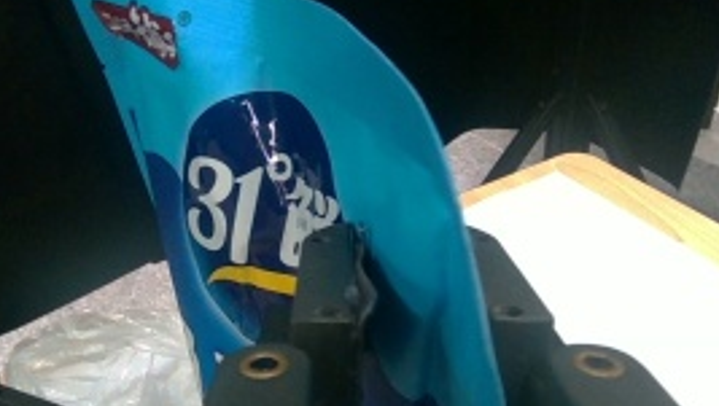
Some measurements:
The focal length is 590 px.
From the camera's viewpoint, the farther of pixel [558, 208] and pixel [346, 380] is pixel [558, 208].
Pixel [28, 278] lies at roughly 1083 mm from the camera.
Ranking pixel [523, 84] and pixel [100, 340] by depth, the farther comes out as pixel [523, 84].
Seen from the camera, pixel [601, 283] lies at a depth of 390 mm.
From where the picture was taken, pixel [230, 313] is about 149 mm away.
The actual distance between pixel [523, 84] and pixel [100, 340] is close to 1328 mm.
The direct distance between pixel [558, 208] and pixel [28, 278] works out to 1007 mm.
